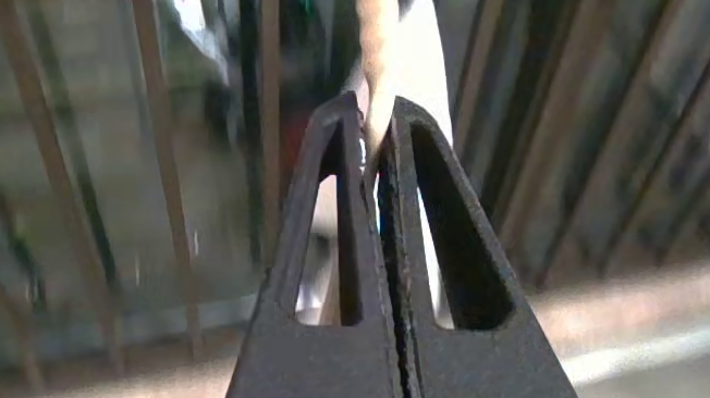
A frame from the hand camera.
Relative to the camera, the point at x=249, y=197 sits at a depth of 1.029 meters.
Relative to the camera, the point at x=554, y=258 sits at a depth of 1.358 meters.
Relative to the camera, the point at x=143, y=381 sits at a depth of 1.242 meters.
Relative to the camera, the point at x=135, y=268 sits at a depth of 1.080 meters.
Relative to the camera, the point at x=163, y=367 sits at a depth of 1.246 meters.
